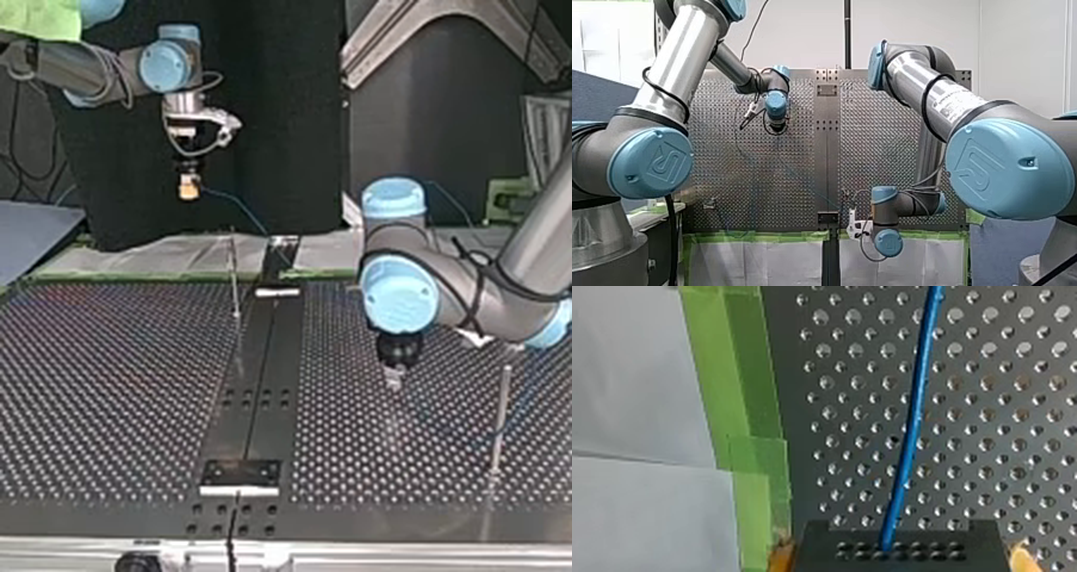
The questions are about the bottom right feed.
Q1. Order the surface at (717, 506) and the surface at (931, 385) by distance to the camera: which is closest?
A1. surface at (931, 385)

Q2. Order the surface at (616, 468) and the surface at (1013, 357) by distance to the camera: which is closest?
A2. surface at (1013, 357)

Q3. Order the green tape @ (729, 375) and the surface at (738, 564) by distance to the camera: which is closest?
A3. green tape @ (729, 375)

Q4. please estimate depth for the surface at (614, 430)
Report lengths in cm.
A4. 45.2

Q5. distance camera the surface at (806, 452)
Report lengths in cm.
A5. 42.0

